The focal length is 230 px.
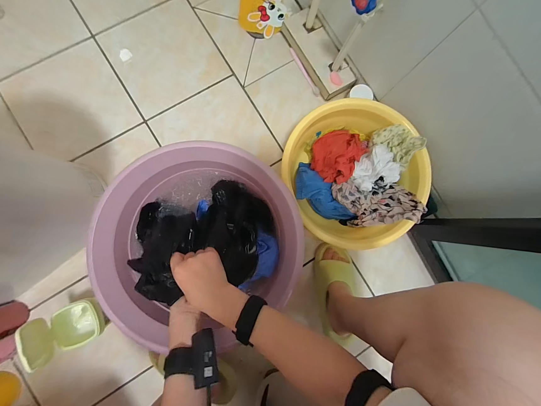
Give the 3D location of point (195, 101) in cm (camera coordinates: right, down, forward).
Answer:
(-22.7, -30.8, 69.5)

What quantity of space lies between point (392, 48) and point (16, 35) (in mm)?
1063

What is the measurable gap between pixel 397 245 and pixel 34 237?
97.5 cm

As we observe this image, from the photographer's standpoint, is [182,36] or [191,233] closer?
[191,233]

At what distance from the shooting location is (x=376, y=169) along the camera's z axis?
0.578 metres

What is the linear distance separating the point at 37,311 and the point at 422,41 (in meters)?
1.155

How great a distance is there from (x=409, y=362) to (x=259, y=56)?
0.826 meters

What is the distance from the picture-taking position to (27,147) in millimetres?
654

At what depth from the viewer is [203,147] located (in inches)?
20.41

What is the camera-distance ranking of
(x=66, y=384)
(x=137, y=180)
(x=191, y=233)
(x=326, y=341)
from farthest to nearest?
(x=66, y=384) → (x=137, y=180) → (x=191, y=233) → (x=326, y=341)

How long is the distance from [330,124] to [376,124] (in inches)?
5.16

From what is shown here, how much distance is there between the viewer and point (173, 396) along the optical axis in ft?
1.054

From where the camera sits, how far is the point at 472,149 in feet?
1.798

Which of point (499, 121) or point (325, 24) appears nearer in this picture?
point (499, 121)

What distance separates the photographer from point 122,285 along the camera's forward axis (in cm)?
51.0

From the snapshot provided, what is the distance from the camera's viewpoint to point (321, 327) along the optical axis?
620 mm

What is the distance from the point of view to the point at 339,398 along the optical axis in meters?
0.254

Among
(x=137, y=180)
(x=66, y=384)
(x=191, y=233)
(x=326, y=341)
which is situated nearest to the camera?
(x=326, y=341)

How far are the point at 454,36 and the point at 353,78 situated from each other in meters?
0.307

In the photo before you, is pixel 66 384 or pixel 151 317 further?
pixel 66 384

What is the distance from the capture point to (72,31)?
2.244ft

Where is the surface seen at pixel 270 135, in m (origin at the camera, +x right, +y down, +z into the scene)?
(0.001, -0.208, 0.708)

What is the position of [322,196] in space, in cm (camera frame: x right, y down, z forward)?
(14.1, -1.8, 62.2)
